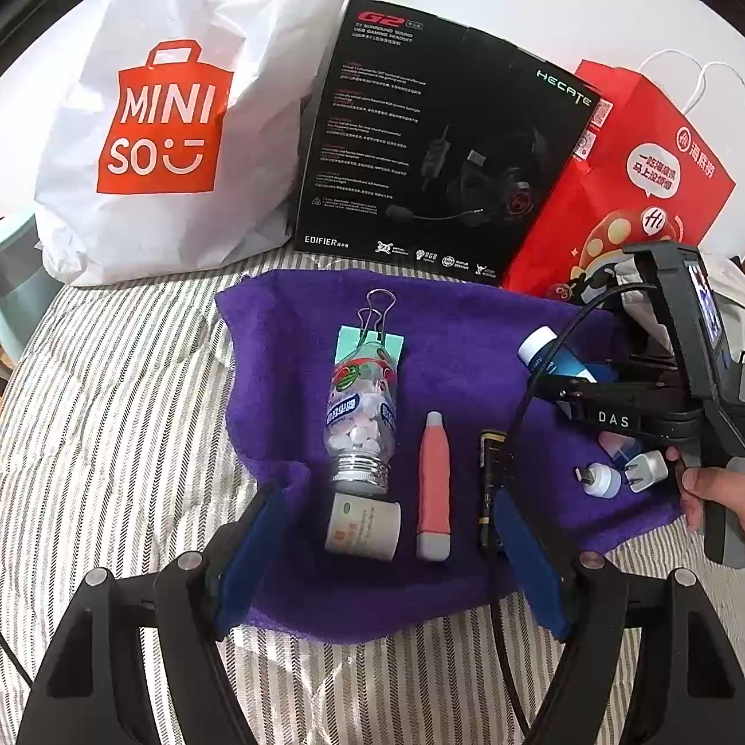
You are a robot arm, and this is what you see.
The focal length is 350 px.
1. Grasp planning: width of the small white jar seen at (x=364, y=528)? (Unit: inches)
About 1.2 in across.
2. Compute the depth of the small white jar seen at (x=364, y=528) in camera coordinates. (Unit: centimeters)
It's roughly 14.6 cm from the lens.
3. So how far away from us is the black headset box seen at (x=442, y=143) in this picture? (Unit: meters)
Roughly 0.218 m from the viewpoint.
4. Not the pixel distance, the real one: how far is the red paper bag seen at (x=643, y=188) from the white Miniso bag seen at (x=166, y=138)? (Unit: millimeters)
About 376 mm apart.
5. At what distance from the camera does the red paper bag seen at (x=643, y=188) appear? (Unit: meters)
It's roughly 0.219 m from the lens.
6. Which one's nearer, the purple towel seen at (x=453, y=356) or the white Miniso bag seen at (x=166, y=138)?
The white Miniso bag, by the look of it.
